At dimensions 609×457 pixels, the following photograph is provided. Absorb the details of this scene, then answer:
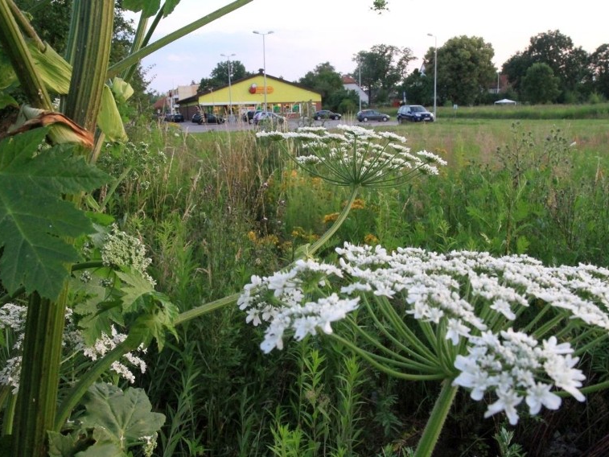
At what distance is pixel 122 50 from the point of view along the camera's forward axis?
9882mm

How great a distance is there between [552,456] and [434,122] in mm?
44263

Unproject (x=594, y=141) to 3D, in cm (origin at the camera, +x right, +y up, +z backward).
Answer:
(821, 248, -1620)

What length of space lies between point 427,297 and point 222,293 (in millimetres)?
2240

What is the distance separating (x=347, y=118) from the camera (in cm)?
1189

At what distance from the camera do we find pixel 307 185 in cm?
749

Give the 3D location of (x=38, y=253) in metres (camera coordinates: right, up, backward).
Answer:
(-0.53, -0.05, -1.12)

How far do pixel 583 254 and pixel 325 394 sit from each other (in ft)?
7.72

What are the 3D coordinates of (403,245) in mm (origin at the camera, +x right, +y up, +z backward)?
(798, -140, -4577)

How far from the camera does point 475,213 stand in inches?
184

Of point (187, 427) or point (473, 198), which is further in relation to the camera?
point (473, 198)

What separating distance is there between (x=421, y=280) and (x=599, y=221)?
3820 mm

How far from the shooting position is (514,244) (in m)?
4.54

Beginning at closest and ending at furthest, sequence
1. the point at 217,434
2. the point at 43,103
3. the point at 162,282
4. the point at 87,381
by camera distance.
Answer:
the point at 43,103, the point at 87,381, the point at 217,434, the point at 162,282

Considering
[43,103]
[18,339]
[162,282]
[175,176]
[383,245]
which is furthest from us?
[175,176]

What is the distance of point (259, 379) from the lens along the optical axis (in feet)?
10.5

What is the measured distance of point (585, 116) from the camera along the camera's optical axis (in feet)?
156

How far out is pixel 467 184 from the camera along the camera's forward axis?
6586mm

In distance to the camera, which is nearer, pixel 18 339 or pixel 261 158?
pixel 18 339

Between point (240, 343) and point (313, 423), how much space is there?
0.81 m

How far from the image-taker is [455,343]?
121 cm

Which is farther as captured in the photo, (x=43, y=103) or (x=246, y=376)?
(x=246, y=376)

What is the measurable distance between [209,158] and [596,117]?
44.3 metres
